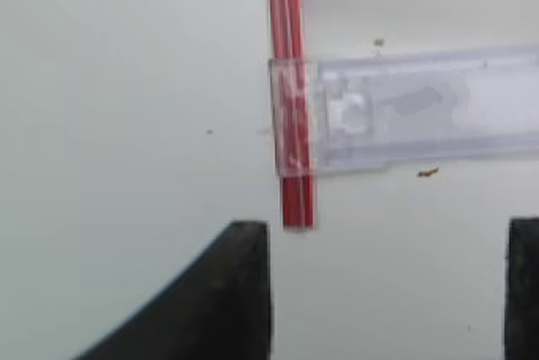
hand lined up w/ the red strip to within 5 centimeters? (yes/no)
no

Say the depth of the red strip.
26.0 centimeters

